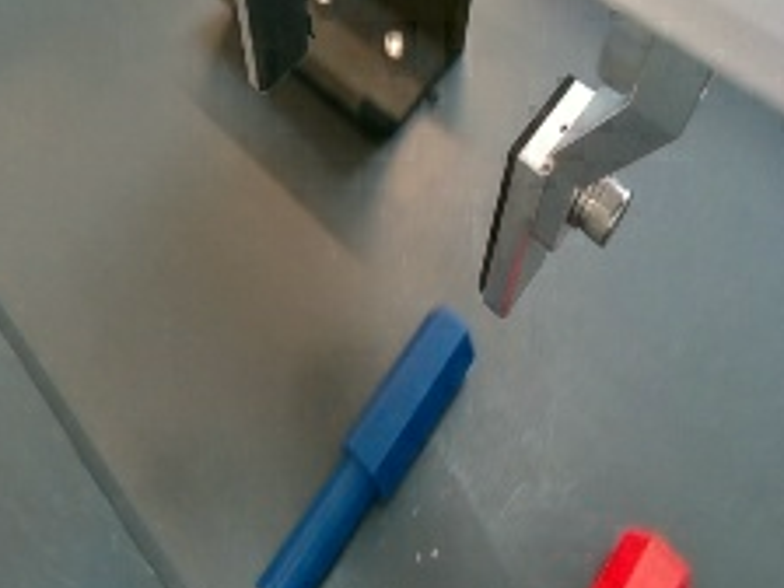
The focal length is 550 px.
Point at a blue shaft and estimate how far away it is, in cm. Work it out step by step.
Position in the image: (337, 512)
Endpoints: (300, 529), (338, 554)
Span in the image = sqrt((338 - 300)^2 + (554 - 529)^2) = 45 px
Actual span: about 1.4 cm
Distance = focal length * actual span / span in the image = 550 * 1.4 / 45 = 17.1 cm
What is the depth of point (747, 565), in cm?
18.7
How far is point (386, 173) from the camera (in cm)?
26.1
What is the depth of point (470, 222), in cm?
24.8
